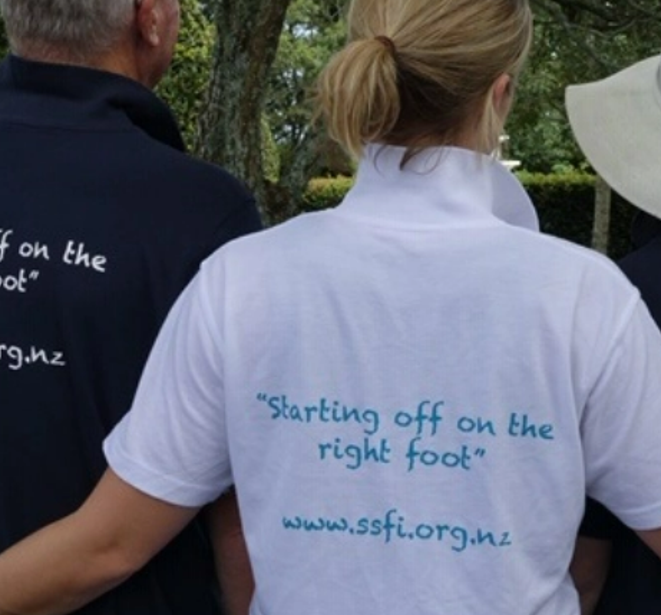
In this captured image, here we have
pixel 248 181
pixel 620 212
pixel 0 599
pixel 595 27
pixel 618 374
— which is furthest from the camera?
pixel 620 212

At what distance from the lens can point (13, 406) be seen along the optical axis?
5.95 feet

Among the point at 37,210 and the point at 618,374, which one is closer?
the point at 618,374

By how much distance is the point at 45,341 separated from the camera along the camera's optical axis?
5.87 ft

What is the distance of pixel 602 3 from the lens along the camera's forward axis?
219 inches

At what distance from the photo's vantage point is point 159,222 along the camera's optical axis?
1782 mm

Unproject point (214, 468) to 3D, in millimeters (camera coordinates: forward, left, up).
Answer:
(1621, 143, -197)

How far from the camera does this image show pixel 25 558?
1727 millimetres

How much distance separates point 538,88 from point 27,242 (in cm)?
602

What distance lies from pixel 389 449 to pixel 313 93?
0.48 meters

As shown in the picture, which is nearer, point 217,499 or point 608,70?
point 217,499

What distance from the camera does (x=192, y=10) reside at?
11.7 metres

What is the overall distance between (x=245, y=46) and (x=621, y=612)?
3.31 m

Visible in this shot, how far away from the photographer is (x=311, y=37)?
80.0ft

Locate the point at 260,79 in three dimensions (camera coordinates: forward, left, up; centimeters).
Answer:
(464, 25, 80)

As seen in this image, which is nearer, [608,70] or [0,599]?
[0,599]

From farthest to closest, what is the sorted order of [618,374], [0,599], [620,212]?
[620,212]
[0,599]
[618,374]

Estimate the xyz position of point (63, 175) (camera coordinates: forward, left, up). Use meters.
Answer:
(1.82, 0.37, 0.18)

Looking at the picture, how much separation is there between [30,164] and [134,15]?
25 cm

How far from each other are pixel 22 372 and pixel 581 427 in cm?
77

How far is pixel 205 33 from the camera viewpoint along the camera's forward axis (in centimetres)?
1212

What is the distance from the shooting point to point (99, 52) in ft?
6.04

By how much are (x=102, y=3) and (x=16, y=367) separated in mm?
513
